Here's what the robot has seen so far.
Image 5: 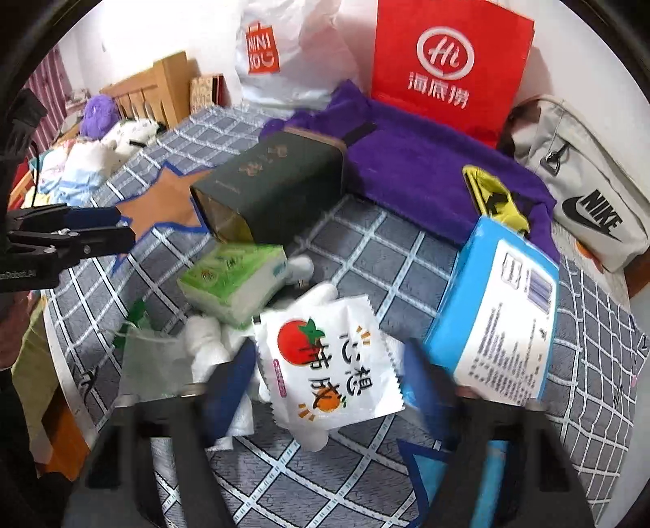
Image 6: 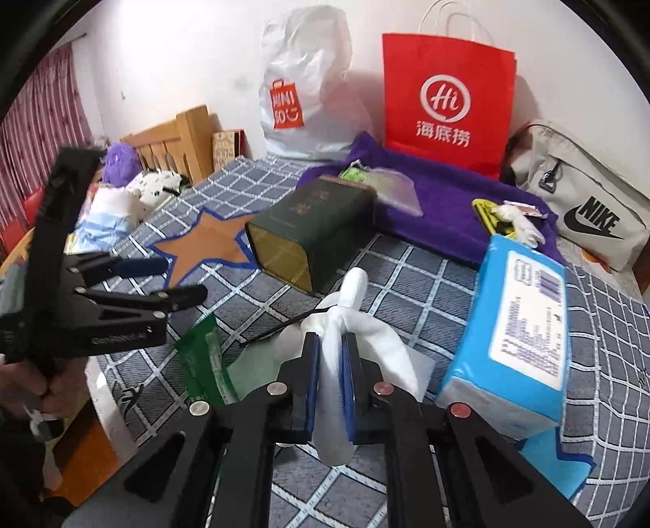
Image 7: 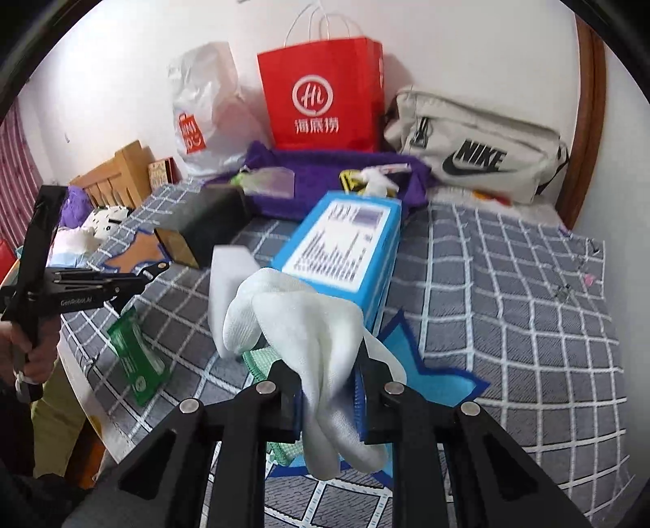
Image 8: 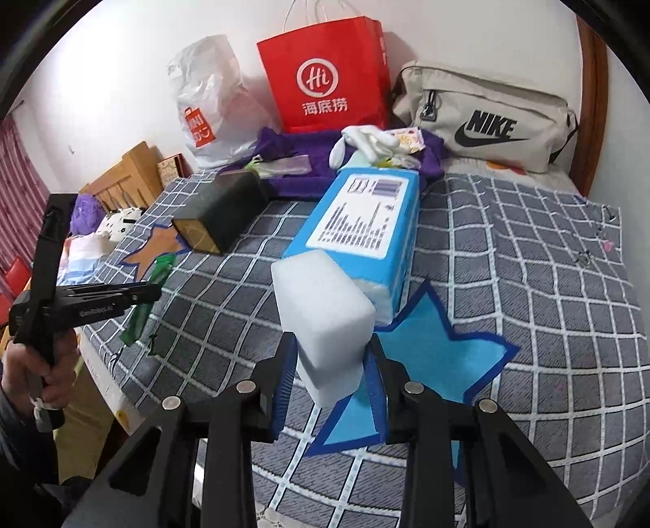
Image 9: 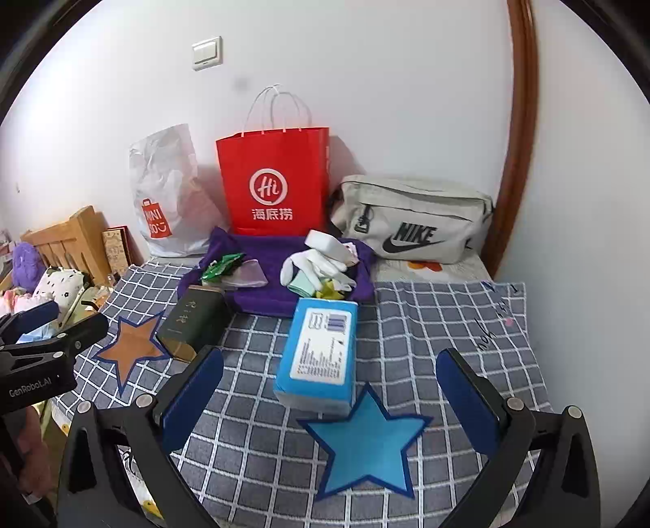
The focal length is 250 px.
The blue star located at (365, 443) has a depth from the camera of 25.1 centimetres.
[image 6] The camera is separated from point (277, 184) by 40.5 centimetres.
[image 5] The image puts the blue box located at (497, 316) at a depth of 12.2 centimetres.
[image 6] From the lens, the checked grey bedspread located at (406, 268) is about 25.0 centimetres away.
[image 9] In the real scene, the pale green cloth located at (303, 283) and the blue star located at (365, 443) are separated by 29.0 centimetres, point to point.
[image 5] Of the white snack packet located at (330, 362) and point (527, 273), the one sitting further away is point (527, 273).
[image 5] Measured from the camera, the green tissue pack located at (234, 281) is 13.4 centimetres away.
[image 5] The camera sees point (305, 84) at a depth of 31.7 centimetres.
